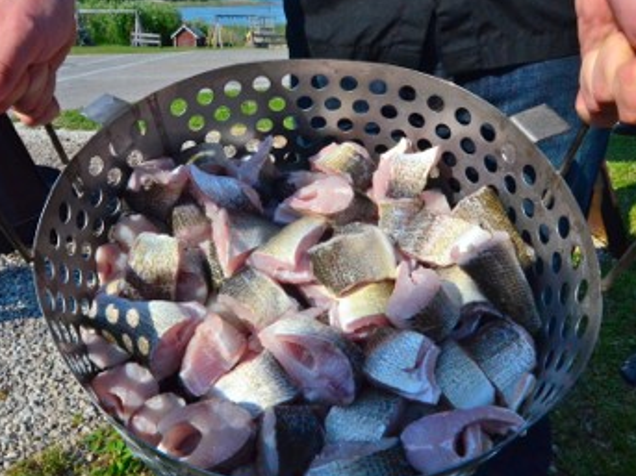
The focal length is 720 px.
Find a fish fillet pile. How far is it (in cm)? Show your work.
Position in the image: (312, 317)
Edge pixels: (93, 302), (534, 336)
Apparent span = √((534 - 93)² + (336 - 302)²) = 442 px
Actual span ≈ 35.1 cm
Depth = focal length · actual span / apparent span = 720 · 35.1 / 442 = 57.2 cm
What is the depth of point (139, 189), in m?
0.63
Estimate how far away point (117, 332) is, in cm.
55.7
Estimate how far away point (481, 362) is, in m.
0.55
